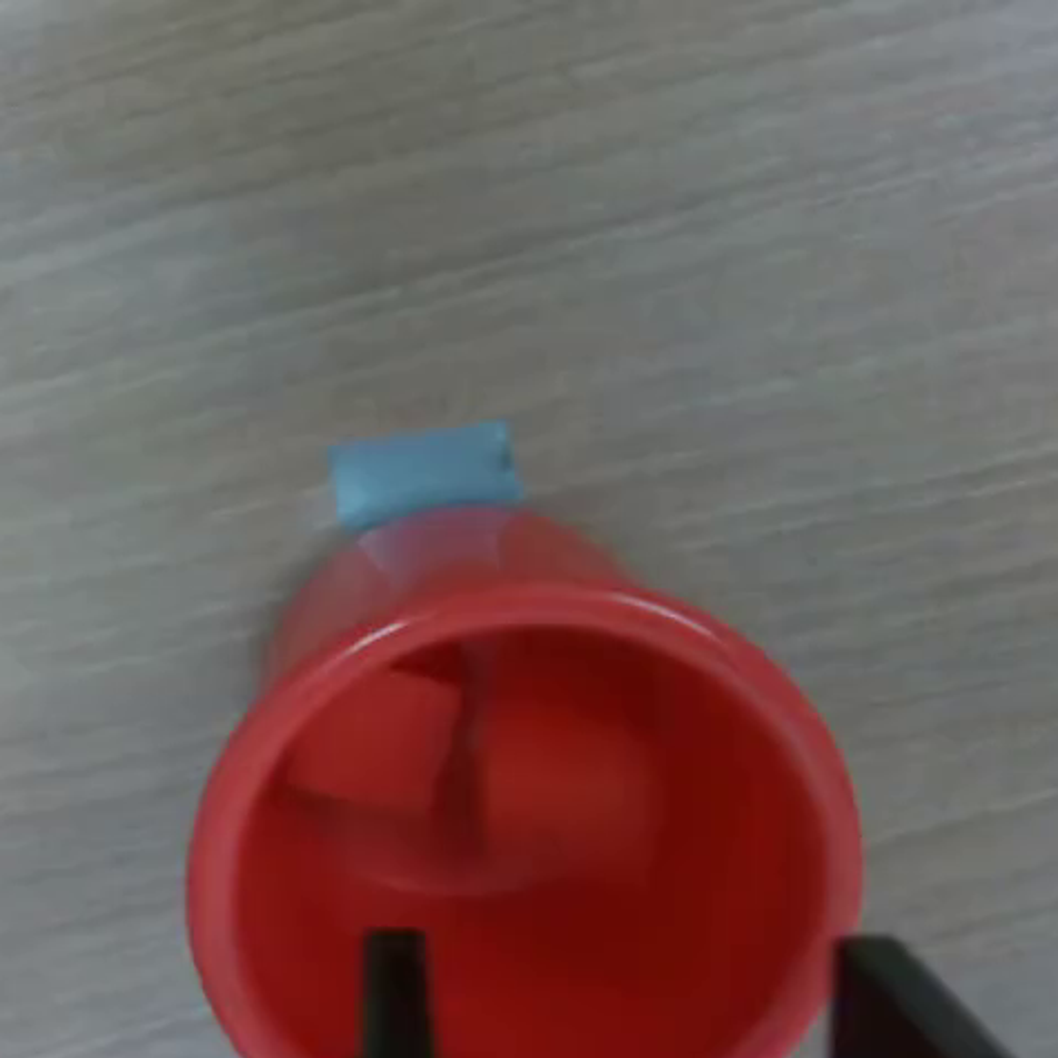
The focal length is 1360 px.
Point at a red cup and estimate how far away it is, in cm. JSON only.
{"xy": [504, 751], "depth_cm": 26.1}
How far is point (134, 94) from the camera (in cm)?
23.1
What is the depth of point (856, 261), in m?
0.244
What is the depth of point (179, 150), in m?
0.233
